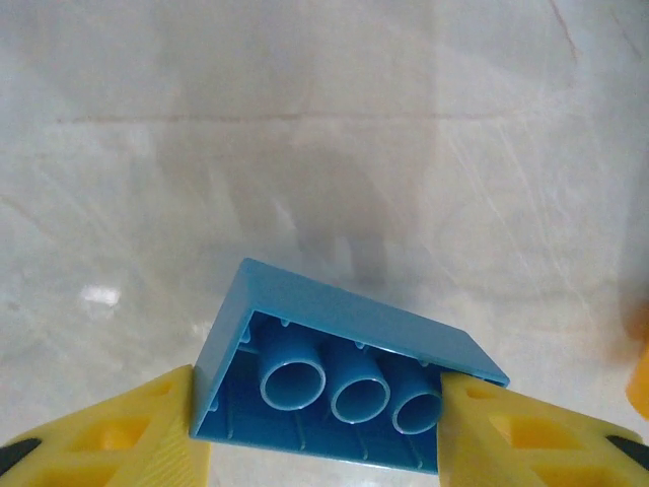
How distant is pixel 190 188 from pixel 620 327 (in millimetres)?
148

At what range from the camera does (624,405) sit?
0.517 ft

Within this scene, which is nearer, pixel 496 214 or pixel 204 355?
pixel 204 355

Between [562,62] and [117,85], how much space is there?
3.98 inches

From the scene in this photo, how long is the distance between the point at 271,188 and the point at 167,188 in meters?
0.023

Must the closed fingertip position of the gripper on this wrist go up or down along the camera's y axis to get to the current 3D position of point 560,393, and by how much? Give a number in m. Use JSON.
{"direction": "down", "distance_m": 0.020}

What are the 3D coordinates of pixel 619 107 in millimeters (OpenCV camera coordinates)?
(78, -36, 102)

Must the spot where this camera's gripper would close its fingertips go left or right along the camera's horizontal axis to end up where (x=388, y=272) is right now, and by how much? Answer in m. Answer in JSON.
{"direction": "right", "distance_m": 0.019}

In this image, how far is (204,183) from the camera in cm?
9.1

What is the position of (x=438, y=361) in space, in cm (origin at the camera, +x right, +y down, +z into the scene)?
(2.5, 2.4, 8.3)

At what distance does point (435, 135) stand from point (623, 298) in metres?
0.093

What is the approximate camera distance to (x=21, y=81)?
7.7cm

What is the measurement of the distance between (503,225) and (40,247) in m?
0.118

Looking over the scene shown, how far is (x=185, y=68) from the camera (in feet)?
0.265

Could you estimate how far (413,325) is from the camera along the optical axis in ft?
0.305

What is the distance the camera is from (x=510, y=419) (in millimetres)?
69

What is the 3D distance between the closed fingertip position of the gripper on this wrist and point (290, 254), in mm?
35

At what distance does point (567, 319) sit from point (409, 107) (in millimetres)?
92

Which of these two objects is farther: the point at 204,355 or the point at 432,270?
the point at 432,270

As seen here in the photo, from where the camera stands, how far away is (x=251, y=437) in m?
0.078

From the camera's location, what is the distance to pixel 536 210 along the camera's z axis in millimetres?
111

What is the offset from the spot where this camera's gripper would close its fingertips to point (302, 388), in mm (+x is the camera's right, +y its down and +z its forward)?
(-4, -7, -14)

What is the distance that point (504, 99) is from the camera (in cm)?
9.6

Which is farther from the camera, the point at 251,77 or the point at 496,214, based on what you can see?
the point at 496,214

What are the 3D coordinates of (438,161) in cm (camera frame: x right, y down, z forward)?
(3.0, -2.1, 10.0)
